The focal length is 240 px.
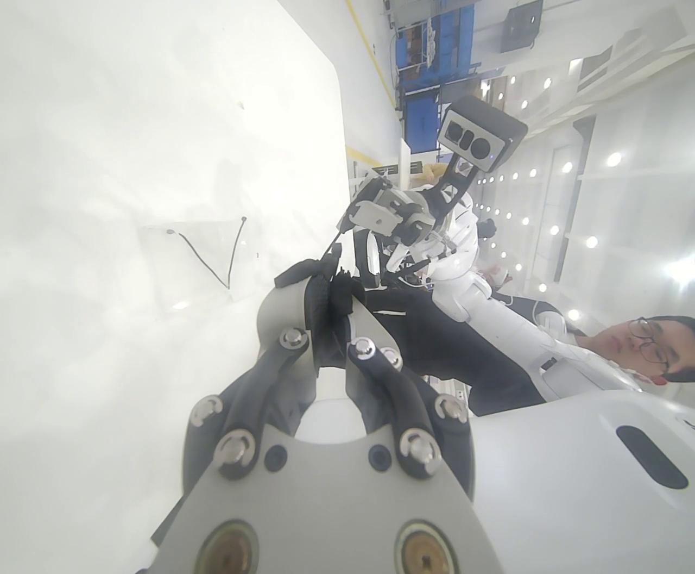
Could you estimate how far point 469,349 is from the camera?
29.13 inches

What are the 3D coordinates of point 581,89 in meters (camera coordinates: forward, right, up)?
(4.001, 4.096, 3.224)

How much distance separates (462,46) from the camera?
13.328 feet

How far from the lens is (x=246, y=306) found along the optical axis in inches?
14.19

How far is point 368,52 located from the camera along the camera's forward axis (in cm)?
325.9

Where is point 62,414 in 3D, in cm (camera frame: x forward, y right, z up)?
(18.1, -20.4, -9.7)

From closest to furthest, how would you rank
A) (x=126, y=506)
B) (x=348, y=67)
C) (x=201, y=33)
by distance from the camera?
1. (x=126, y=506)
2. (x=201, y=33)
3. (x=348, y=67)

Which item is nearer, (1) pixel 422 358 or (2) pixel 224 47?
(2) pixel 224 47

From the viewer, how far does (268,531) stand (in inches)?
1.87

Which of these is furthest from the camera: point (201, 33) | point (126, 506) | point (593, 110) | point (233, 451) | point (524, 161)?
point (524, 161)

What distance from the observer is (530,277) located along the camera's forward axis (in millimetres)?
5387

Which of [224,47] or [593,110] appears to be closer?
[224,47]

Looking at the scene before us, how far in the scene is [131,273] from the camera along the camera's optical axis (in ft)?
0.730

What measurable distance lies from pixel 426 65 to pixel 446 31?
0.474 metres

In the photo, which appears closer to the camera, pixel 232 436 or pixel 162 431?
pixel 232 436

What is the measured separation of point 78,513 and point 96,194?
25.3 cm

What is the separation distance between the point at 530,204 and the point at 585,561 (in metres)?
7.087

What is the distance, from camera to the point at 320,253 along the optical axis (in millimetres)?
601

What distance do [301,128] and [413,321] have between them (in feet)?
2.240

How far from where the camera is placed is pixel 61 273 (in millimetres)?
180

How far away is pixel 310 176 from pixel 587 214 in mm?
6026

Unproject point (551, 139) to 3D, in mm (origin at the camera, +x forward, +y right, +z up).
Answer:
(4985, 4485, 2985)

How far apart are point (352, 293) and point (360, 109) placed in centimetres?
364.6
